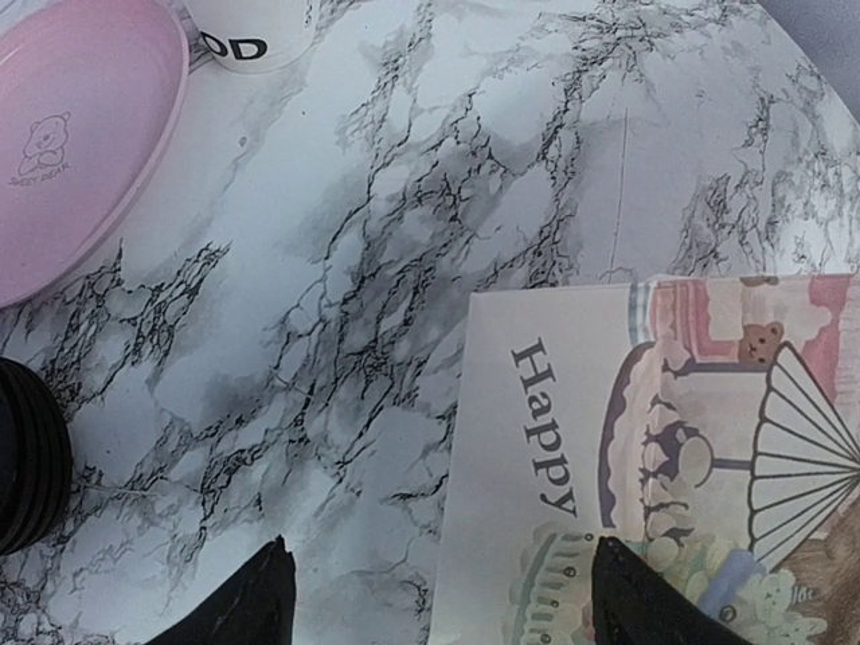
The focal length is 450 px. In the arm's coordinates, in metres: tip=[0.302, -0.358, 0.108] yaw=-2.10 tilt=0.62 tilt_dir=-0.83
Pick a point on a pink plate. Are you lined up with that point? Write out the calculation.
Pink plate: at (94, 70)
Spot straight below the gripper: (396, 490)
Gap right in the picture ≈ -0.181 m
Gap up in the picture ≈ 0.216 m
Picture right, in the arm's axes = (cos(yaw), sin(yaw)) = (cos(-2.10), sin(-2.10)) = (-0.505, -0.863)
Picture up, in the arm's axes = (-sin(yaw), cos(yaw)) = (0.863, -0.505)
Move = gap right · picture right + gap up · picture up = -0.181 · (-0.505, -0.863) + 0.216 · (0.863, -0.505) = (0.278, 0.047) m
New position = tip + move = (0.302, -0.358) + (0.278, 0.047) = (0.580, -0.311) m
Distance to move = √(0.278² + 0.047²) = 0.282 m
Lined up (within 0.02 m)? 0.282 ≥ 0.02, so no
